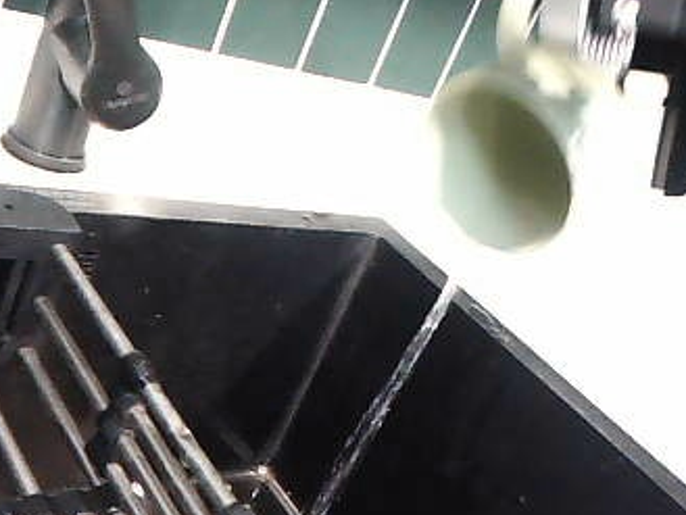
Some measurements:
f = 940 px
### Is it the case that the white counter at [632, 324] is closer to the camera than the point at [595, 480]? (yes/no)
No.

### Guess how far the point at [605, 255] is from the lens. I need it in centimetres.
82.4 centimetres.

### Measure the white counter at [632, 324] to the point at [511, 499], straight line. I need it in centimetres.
20.6 centimetres.

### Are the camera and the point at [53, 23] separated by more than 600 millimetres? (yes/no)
No.

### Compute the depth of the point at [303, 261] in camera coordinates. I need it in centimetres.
60.8 centimetres.

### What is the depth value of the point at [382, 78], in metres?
0.769 metres.

